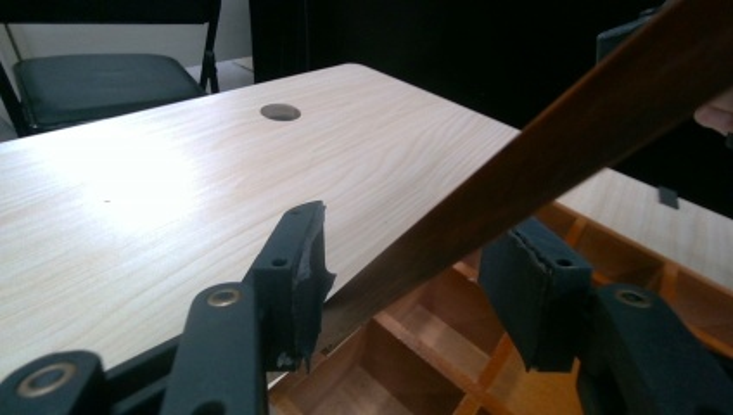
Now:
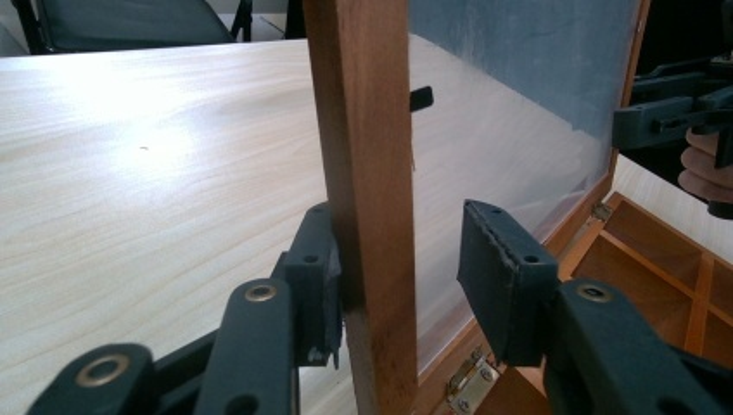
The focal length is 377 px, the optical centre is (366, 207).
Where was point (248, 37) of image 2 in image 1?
[215, 86]
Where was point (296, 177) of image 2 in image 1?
[237, 205]
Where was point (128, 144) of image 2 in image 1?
[94, 199]
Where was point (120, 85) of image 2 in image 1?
[85, 152]
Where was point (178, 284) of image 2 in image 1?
[137, 302]
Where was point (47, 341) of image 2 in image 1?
[33, 355]
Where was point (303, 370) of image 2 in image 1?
hidden
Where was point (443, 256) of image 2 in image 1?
hidden
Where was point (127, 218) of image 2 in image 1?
[94, 258]
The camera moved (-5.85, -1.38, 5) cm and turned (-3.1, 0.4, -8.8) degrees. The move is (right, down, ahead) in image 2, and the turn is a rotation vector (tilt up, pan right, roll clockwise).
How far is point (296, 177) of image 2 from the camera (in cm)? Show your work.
Match in image 1: (237, 205)
Lens distortion: small
Without the rotation = (237, 205) rotated by (3.1, -0.4, 8.8) degrees = (237, 165)
Disparity in x = 237 - 296 = -59 px
Pixels from centre = 237 - 366 = -129 px
Depth = (focal length * move right - pixels from centre * move ahead) / disparity = (377 * (-5.85) - (-129) * 5) / (-59) = (-2205.45 - (-645)) / (-59) = -1560.45 / (-59) = 26.4 cm
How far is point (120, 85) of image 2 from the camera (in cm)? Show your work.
Match in image 1: (85, 152)
Lens distortion: small
Without the rotation = (85, 152) rotated by (3.1, -0.4, 8.8) degrees = (91, 87)
Disparity in x = 91 - 120 = -29 px
Pixels from centre = 91 - 366 = -275 px
Depth = (focal length * move right - pixels from centre * move ahead) / disparity = (377 * (-5.85) - (-275) * 5) / (-29) = (-2205.45 - (-1375)) / (-29) = -830.45 / (-29) = 28.6 cm
